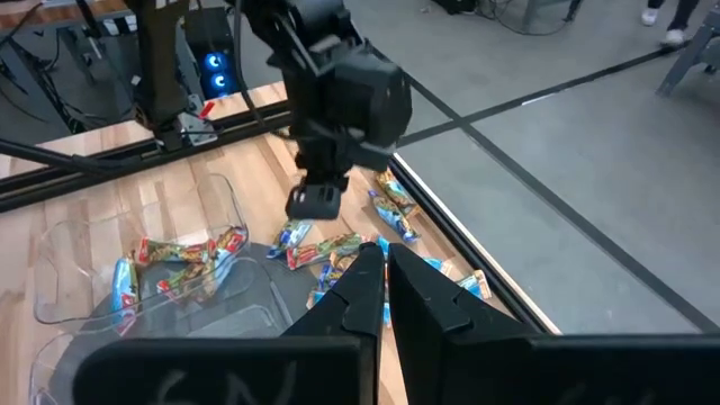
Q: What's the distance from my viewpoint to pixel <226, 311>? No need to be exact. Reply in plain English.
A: In this image, the depth of pixel <226, 311> is roughly 0.53 m.
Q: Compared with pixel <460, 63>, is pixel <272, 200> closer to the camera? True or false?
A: True.
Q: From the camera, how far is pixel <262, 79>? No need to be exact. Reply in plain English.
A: In this image, the depth of pixel <262, 79> is roughly 2.60 m.
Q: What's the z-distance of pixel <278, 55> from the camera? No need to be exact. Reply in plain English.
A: Relative to the camera, pixel <278, 55> sits at a depth of 0.33 m.
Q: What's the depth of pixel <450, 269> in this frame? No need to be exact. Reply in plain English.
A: The camera is separated from pixel <450, 269> by 0.58 m.
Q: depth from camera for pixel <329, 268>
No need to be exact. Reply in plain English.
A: Relative to the camera, pixel <329, 268> sits at a depth of 0.56 m.
